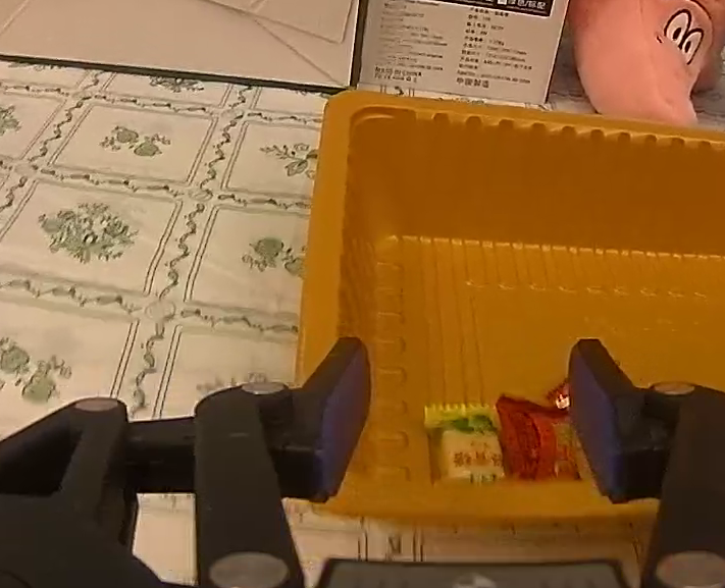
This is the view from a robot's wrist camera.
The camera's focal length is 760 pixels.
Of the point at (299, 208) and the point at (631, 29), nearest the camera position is the point at (299, 208).
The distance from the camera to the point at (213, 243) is 14.3 inches.
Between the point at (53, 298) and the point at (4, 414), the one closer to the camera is the point at (4, 414).
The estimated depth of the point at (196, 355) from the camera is 12.5 inches.
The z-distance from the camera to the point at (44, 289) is 12.9 inches.
